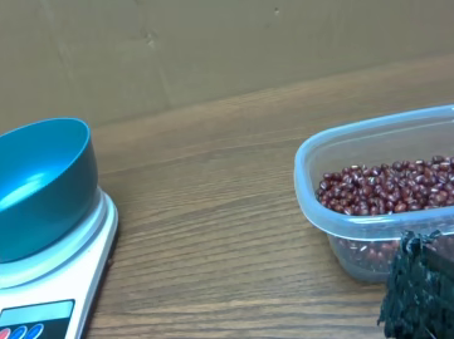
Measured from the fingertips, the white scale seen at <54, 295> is 28.3 centimetres away.
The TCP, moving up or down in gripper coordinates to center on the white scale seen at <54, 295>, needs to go 20.0 centimetres down.
